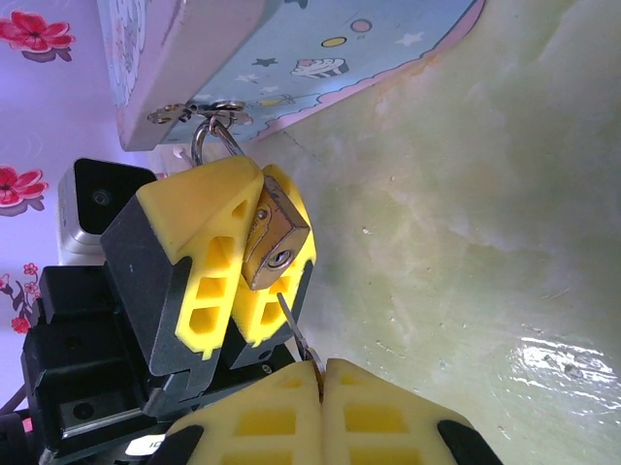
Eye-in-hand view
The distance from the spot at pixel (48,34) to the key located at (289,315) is 802 mm.
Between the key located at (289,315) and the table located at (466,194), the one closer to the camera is the table.
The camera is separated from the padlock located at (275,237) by 116 mm.
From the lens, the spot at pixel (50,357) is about 122 mm away.
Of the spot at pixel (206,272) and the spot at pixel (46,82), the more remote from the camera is the spot at pixel (46,82).
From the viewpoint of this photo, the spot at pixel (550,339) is 94 mm away.
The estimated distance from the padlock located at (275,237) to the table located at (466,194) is 58 mm.
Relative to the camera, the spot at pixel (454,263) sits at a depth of 116 mm.
